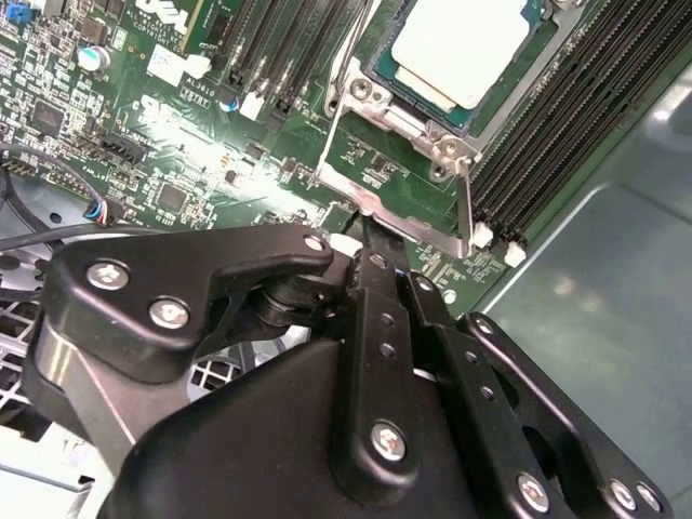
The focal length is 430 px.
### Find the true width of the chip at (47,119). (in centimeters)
1.2

